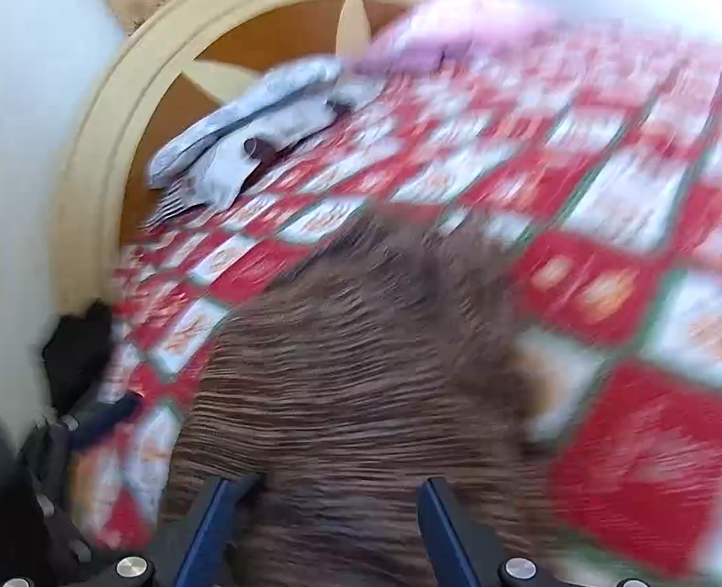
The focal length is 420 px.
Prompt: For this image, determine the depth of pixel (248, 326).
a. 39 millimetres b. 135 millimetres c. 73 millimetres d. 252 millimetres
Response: d

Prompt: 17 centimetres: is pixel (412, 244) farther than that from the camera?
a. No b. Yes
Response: b

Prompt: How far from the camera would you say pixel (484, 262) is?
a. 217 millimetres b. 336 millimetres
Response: a

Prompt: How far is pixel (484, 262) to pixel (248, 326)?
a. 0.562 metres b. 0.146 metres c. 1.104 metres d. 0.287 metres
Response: b

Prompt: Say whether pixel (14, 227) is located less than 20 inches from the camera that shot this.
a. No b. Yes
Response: a

